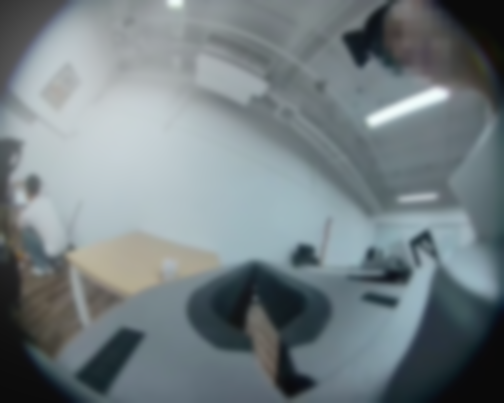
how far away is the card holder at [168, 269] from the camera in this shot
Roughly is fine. Approximately 2 feet.
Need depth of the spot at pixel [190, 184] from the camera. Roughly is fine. That's 4 feet.
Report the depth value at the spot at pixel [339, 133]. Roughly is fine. About 5 feet from the camera.
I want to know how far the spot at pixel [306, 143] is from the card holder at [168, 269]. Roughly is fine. My estimate is 9 feet.
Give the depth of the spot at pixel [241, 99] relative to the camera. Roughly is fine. About 4 feet from the camera.
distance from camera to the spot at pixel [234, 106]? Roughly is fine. Estimated at 5 feet.
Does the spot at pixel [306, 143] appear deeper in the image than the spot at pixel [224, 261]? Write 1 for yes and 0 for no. 1
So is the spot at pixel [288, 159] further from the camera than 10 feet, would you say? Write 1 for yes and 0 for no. 0
